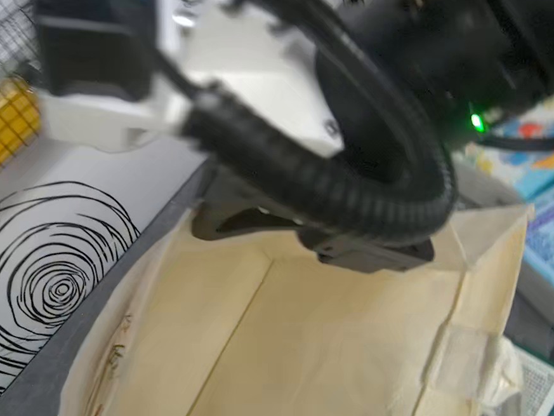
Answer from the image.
Which object lies further away from the lens, point (455, 8) or point (494, 378)?
Point (494, 378)
Depth difference? point (472, 374) vs. point (52, 61).
6 inches
Give me the depth of point (9, 395).
22 inches
is point (479, 57) further away than 6.3 inches from cam
(yes/no)
No
What's the depth of point (2, 393) in this frame?
22 inches
